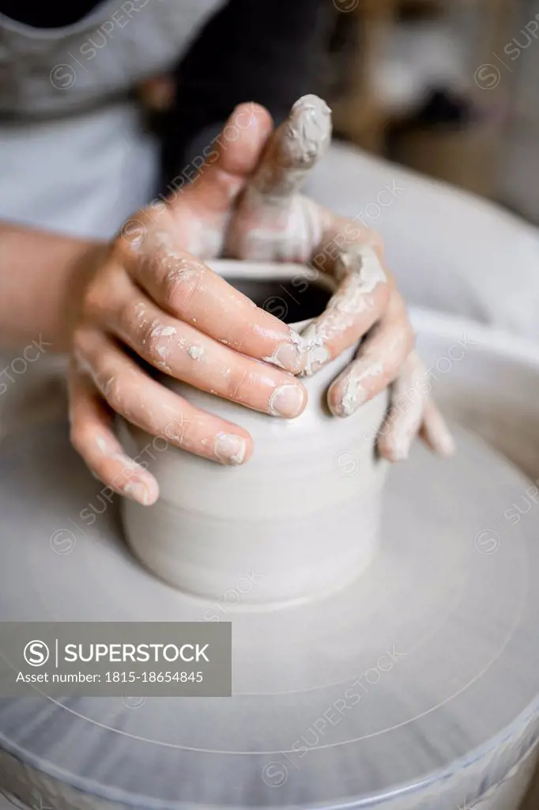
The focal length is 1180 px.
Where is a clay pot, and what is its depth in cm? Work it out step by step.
Location: (275, 490)
Edges: (231, 606), (326, 280)
Size in pixels = √((326 - 231)² + (606 - 280)²) = 340 px
True size ≈ 13.0 cm
Depth = focal length × true size / size in pixels = 1180 × 13.0 / 340 = 45.1 cm
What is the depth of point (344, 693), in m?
0.436
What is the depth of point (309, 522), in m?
0.450
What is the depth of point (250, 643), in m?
0.455
